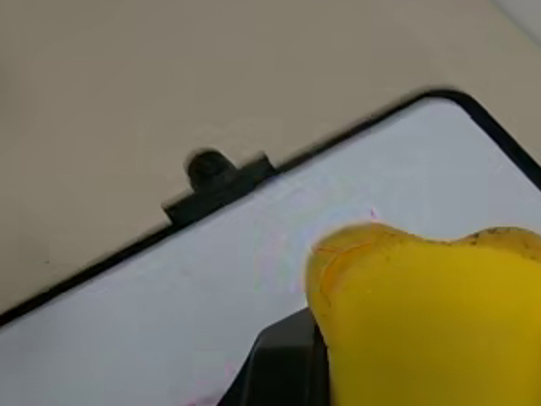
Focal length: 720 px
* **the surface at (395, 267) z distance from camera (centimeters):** 8.5
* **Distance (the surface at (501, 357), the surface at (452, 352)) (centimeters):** 0.6
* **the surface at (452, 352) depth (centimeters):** 7.9
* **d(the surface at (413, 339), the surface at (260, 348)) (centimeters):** 1.8
